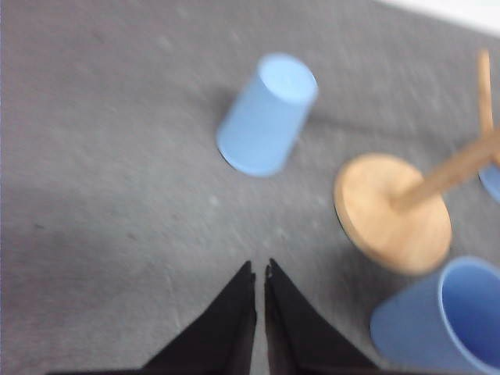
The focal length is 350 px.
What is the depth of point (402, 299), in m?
0.304
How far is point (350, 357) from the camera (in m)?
0.073
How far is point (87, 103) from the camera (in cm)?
37.8
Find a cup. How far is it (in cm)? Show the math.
Pixel: (258, 133)
Opposite edges: (236, 99), (300, 129)
Size in pixels = √((300 - 236)² + (129 - 99)²) = 71 px
Actual size ≈ 7.2 cm
Depth = focal length × actual size / size in pixels = 350 × 7.2 / 71 = 35.5 cm
